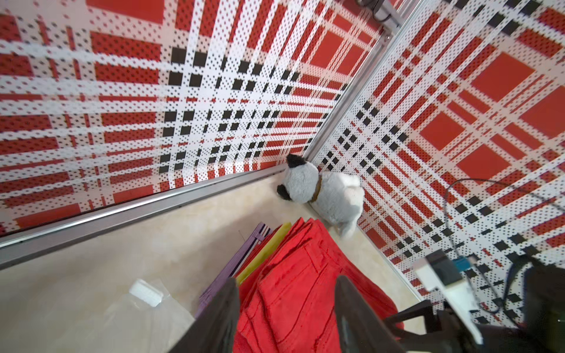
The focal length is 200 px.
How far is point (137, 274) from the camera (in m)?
0.320
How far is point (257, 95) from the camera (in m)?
0.429
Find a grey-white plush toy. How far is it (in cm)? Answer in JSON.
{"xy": [334, 193], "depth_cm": 53.1}
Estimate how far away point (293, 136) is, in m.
0.647
